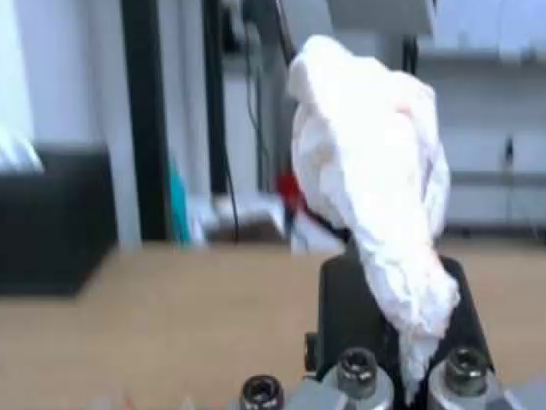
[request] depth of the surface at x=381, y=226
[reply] ~4.8 inches
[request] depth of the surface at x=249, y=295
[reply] ~19.1 inches
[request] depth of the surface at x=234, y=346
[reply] ~16.5 inches
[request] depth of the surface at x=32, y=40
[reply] ~27.2 inches
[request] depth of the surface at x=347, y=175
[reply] ~5.0 inches
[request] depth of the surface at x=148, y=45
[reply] ~28.8 inches
